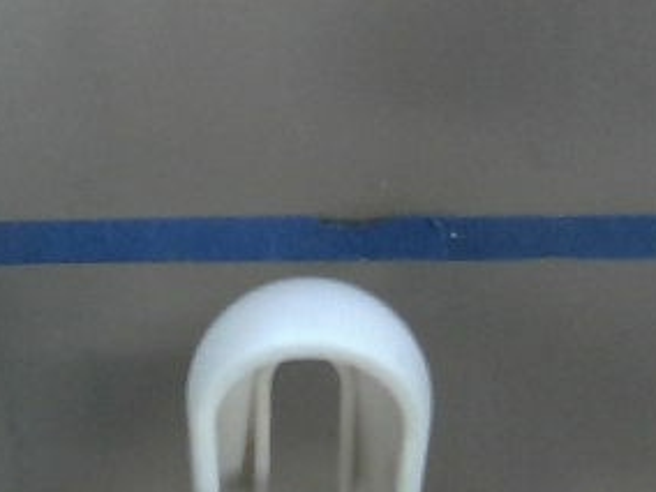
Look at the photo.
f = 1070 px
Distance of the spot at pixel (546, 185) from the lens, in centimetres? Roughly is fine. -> about 23 cm
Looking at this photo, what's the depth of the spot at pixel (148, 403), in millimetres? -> about 236 mm
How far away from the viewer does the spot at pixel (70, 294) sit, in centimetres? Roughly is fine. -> about 23 cm
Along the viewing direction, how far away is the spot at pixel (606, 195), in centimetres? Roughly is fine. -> about 23 cm
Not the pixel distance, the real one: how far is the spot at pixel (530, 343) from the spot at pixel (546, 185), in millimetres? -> about 34 mm
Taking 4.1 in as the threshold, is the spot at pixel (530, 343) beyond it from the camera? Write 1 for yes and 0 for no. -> 1
